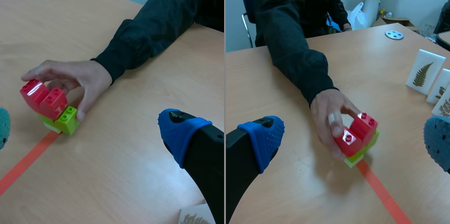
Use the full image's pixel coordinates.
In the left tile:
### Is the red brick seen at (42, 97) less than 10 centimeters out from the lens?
no

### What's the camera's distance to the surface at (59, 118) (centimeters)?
~29.6 centimeters

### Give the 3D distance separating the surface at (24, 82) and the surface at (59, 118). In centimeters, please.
~17.9 centimeters

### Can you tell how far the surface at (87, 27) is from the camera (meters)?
~0.529 meters

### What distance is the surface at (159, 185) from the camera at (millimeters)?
~305 millimeters

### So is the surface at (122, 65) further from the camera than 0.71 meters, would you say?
no

